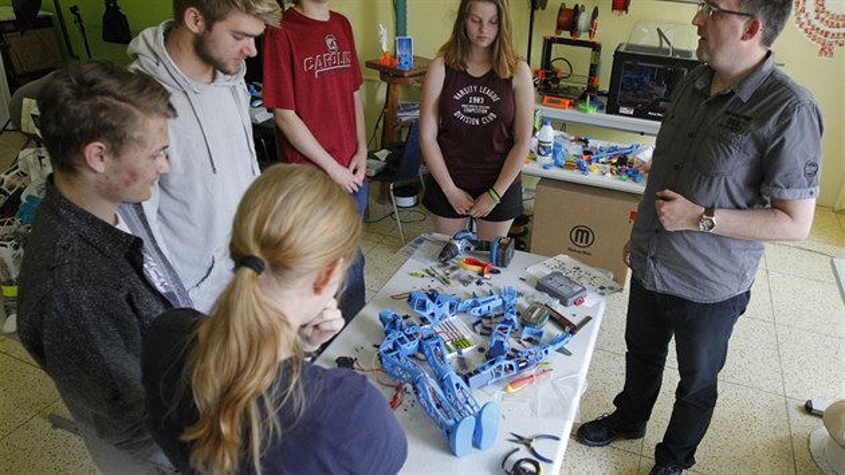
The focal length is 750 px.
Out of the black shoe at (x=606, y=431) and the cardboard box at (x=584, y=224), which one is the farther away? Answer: cardboard box
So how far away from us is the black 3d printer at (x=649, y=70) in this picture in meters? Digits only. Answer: 3.88
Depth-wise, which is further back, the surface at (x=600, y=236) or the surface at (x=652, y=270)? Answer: surface at (x=600, y=236)
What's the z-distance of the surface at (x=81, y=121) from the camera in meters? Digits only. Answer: 1.81
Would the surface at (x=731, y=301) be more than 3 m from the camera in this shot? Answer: No
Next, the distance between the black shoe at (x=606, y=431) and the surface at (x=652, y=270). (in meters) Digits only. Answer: 0.81
